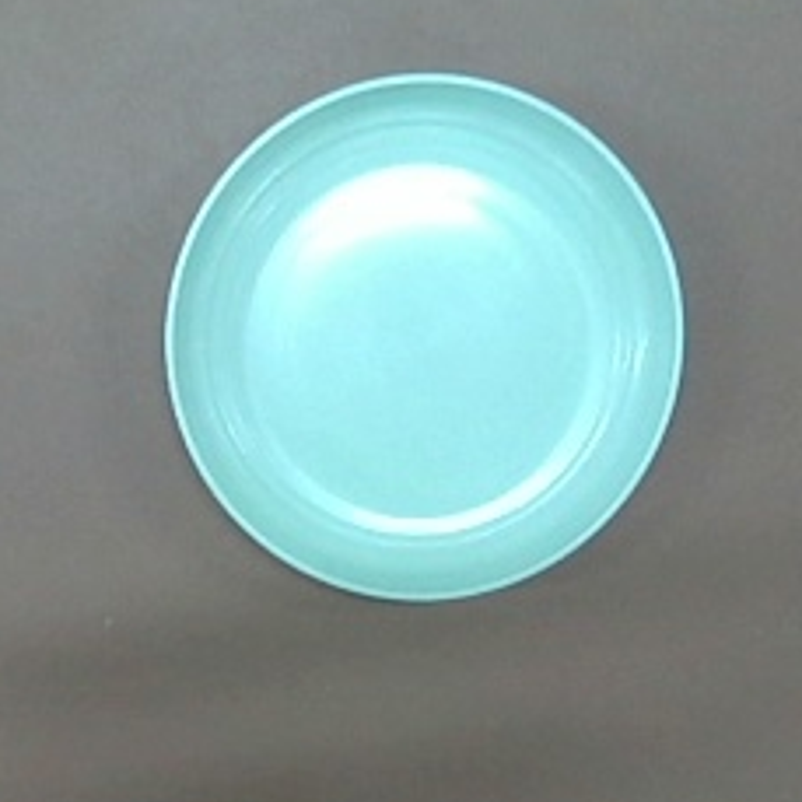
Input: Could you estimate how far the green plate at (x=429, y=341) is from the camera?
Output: Roughly 21.0 in from the viewpoint.
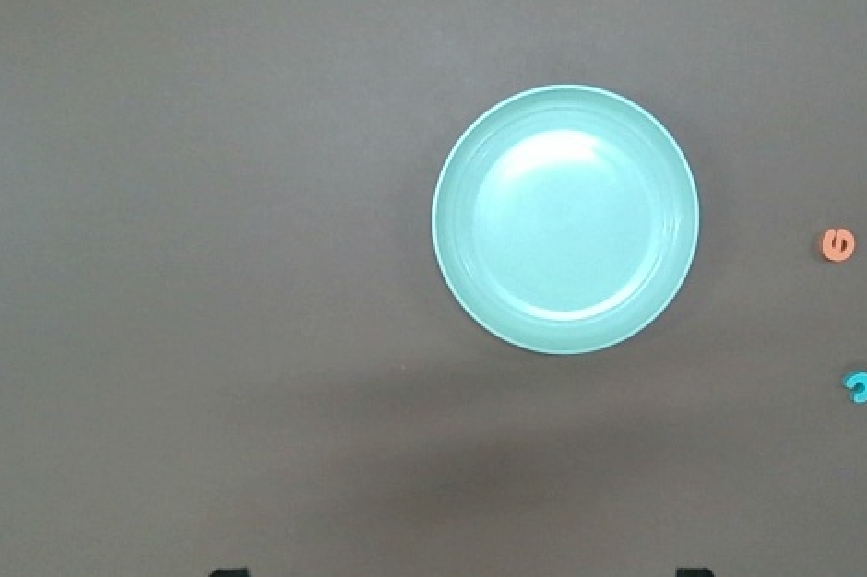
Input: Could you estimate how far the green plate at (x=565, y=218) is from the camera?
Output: Roughly 21.4 in from the viewpoint.
